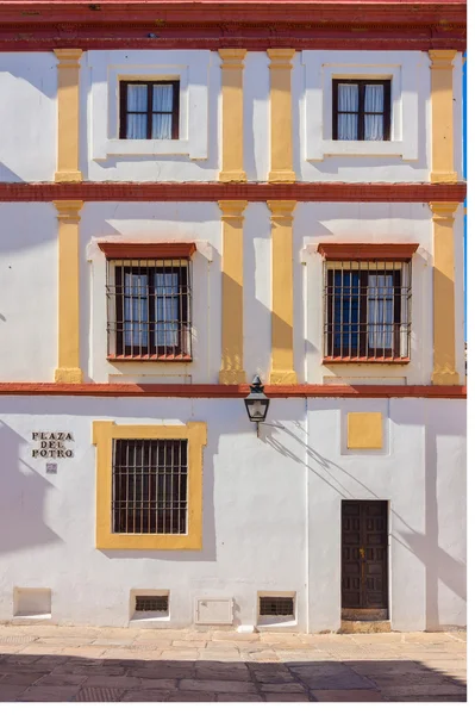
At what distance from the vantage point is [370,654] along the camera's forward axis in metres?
8.45

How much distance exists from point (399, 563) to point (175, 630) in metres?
3.14

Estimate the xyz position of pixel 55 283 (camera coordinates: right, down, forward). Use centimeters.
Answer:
(-254, -104, 980)

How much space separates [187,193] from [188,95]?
1393mm

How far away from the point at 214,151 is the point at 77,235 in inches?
87.8

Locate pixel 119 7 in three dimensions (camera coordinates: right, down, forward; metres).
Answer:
(-1.62, -4.81, 9.69)

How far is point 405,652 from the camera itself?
8586 mm

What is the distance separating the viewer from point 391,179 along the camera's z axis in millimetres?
9766

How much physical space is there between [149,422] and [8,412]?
6.37 ft

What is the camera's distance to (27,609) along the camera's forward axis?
962cm

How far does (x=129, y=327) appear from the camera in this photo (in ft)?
32.1

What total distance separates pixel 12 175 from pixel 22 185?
222mm

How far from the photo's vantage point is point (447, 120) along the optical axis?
32.1 ft

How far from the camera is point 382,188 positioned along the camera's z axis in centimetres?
969

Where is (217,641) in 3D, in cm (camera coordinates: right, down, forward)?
(-26, 363, 899)

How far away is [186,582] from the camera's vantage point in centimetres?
948

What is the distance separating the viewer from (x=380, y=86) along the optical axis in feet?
32.8

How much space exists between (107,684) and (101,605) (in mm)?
2637
